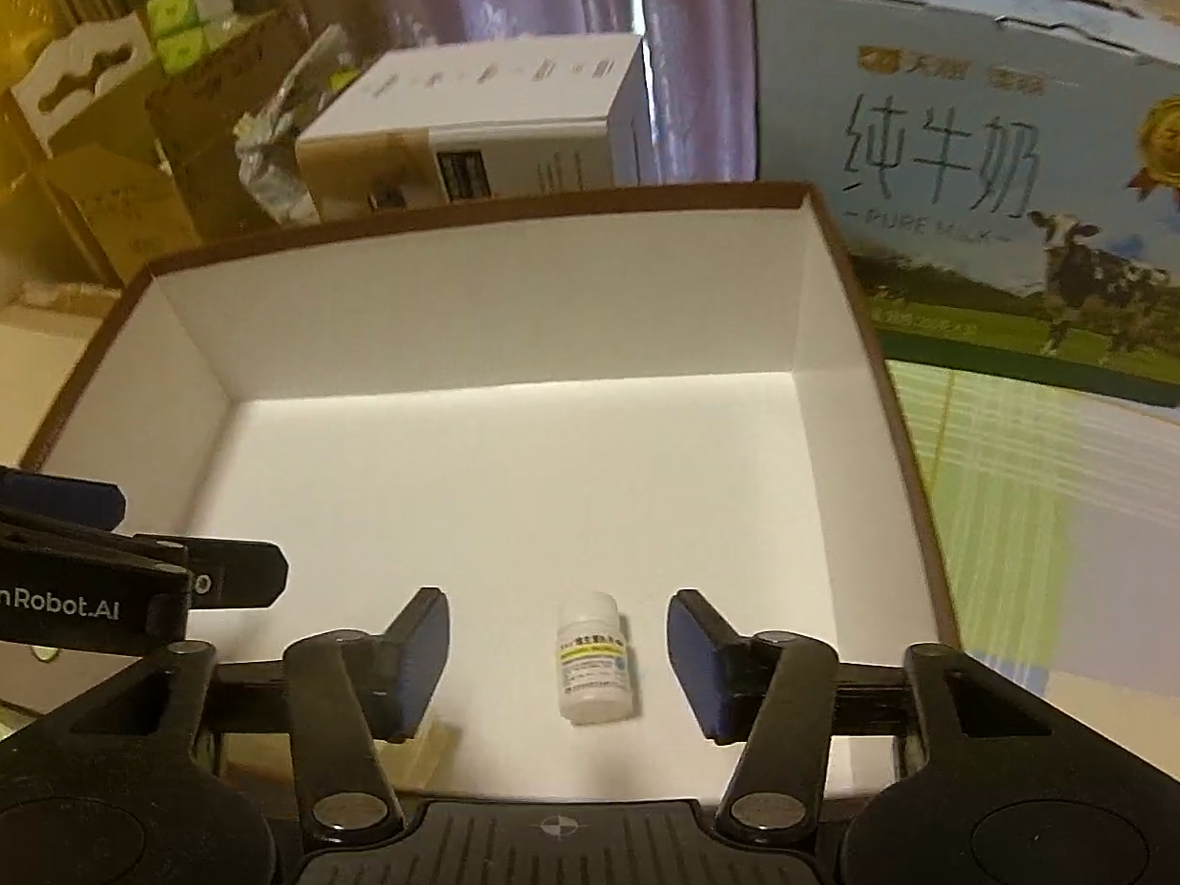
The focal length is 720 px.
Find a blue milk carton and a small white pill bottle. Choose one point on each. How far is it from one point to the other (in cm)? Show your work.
Blue milk carton: at (1028, 176), depth ≈ 25.3 cm
Small white pill bottle: at (594, 669), depth ≈ 25.4 cm
Gap in the image plane ≈ 28.2 cm
Depth gap = 25.4 - 25.3 = 0.1 cm
Distance = √(gap in the image plane² + depth gap²) = √(28.2² + 0.1²) = 28.2 cm
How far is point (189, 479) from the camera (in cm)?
36.9
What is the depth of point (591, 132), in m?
0.32
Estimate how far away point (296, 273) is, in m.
0.34
